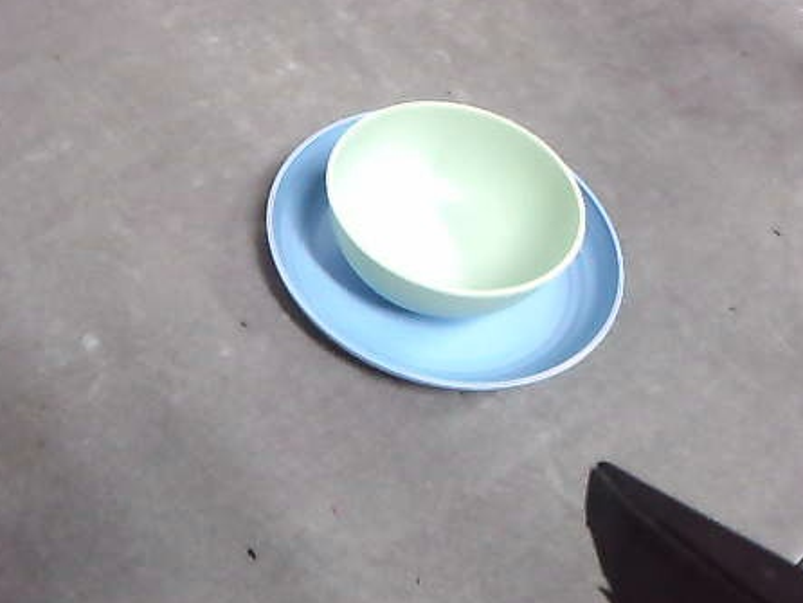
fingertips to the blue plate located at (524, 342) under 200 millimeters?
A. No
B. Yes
A. No
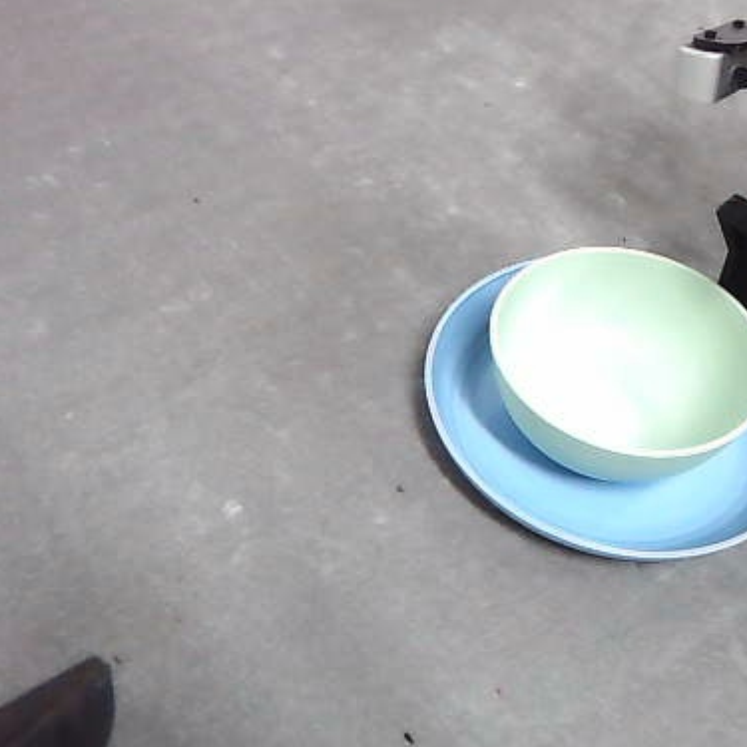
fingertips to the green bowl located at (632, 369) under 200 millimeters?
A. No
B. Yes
A. No
